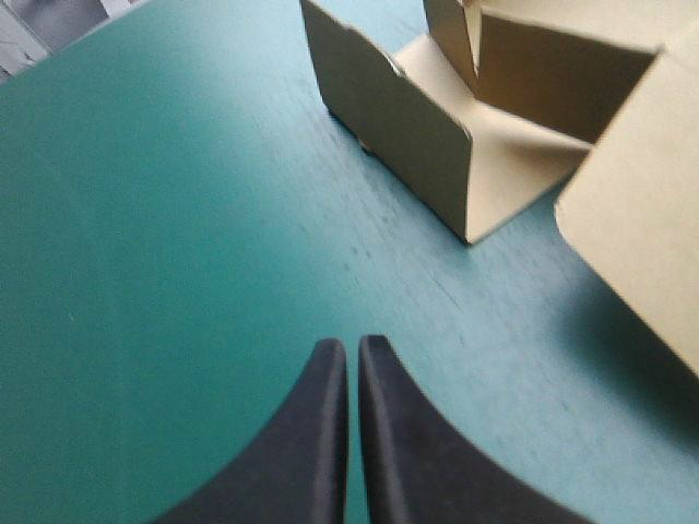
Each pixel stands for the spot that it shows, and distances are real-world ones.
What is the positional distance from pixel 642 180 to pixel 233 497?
23.0 cm

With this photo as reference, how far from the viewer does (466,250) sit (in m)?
0.331

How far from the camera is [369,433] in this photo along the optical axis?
9.3 cm

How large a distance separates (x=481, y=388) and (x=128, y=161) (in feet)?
1.136

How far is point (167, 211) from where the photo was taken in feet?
1.385

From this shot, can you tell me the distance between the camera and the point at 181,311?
36.7cm

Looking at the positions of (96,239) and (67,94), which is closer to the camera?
(96,239)

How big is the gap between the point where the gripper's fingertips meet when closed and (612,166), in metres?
0.181

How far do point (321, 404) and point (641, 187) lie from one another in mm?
204

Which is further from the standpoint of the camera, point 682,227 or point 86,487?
point 86,487

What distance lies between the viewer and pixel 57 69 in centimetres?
57.2

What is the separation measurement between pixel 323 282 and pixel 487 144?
0.145 m

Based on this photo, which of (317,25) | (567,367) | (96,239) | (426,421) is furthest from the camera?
(96,239)

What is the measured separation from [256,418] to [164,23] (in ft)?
1.409

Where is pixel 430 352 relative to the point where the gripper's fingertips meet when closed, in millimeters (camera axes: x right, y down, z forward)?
(47, 34, 184)

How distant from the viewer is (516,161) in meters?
0.355

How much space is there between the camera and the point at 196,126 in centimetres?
46.6

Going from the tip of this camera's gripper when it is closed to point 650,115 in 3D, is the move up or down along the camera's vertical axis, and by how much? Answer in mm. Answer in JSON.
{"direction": "up", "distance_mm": 85}

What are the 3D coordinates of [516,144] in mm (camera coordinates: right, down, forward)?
(114, -60, 361)

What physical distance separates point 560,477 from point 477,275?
0.113 metres

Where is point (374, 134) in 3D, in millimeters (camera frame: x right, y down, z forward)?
(19, -68, 366)

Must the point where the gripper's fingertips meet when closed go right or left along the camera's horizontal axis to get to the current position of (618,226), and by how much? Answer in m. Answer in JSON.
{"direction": "right", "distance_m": 0.116}

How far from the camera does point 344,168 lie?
394 millimetres

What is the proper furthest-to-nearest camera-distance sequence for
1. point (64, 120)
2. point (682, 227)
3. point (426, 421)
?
point (64, 120)
point (682, 227)
point (426, 421)

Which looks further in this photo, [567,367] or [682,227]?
[567,367]

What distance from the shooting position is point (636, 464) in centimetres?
24.9

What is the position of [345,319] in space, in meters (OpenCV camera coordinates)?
(0.000, 0.052, 0.330)
